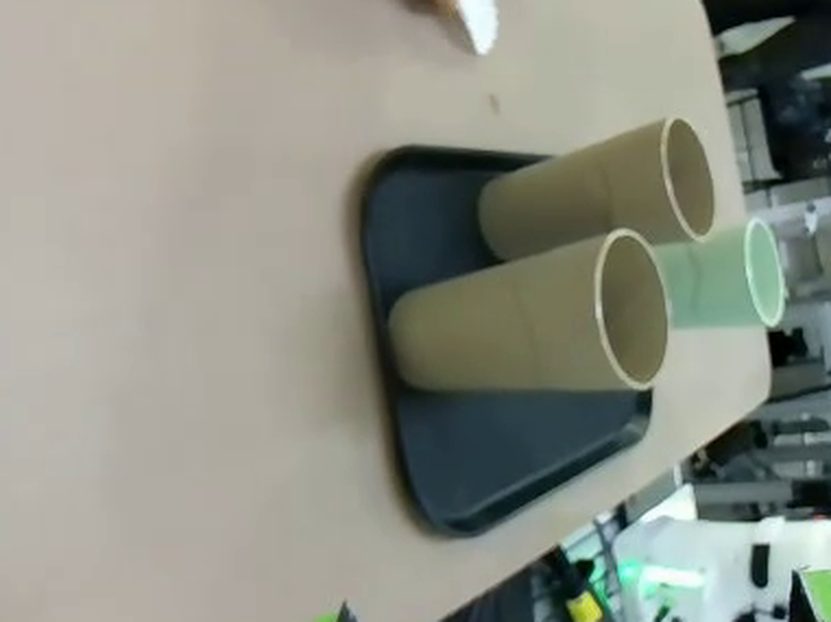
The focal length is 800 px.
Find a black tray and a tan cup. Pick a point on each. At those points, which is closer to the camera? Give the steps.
Black tray: at (478, 455), depth ≈ 54.9 cm
Tan cup: at (570, 317), depth ≈ 40.5 cm
Compare the depths: 40.5 < 54.9
Closer to the camera: tan cup
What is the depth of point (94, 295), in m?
0.334
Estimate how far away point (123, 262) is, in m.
0.348
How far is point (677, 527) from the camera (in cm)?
102.3
